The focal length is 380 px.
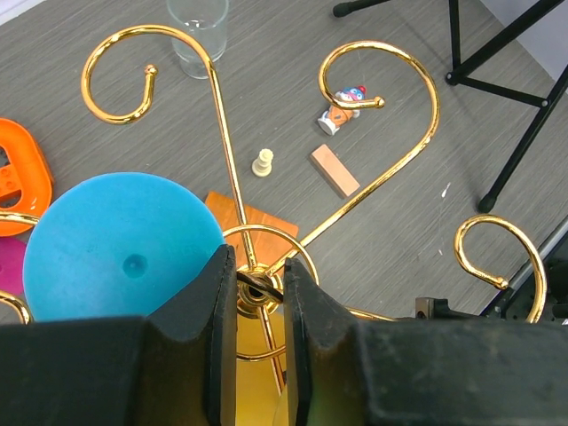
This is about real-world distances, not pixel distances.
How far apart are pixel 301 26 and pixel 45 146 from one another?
0.388 m

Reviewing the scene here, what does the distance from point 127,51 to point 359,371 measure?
57.1 centimetres

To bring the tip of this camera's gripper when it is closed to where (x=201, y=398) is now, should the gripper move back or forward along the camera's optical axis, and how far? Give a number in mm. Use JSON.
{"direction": "back", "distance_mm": 89}

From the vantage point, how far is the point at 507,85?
0.610m

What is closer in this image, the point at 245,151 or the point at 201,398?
the point at 201,398

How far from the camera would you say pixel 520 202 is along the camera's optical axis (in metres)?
0.572

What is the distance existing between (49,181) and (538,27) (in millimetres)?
757

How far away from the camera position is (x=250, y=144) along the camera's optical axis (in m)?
0.515

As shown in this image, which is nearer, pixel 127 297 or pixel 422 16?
pixel 127 297

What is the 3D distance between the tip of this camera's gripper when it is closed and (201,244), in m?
0.028

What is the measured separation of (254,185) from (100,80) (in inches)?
9.66

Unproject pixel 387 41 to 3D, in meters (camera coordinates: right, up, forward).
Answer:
(0.157, 0.261, 0.586)

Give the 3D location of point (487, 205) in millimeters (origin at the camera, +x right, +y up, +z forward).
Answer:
(285, 11, 543)

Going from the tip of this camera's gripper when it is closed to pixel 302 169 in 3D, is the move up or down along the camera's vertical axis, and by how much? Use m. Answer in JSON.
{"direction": "up", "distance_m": 0.078}

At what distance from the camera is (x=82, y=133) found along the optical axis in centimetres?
47.7

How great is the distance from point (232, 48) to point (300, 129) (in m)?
0.151

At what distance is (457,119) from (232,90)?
1.107ft

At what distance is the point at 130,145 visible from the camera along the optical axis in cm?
48.5

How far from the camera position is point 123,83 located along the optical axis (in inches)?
19.66

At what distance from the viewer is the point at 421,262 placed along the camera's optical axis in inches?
20.71

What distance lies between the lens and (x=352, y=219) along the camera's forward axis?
1.706 feet

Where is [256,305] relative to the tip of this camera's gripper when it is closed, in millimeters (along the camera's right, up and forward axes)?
(-4, -20, 13)

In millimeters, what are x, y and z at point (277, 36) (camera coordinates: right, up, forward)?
(-10, 255, 553)

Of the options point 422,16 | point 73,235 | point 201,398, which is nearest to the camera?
point 201,398

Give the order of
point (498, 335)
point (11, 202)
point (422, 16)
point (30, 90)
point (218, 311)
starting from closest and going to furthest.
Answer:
point (498, 335)
point (218, 311)
point (11, 202)
point (30, 90)
point (422, 16)

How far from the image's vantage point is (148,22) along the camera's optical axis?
523 mm
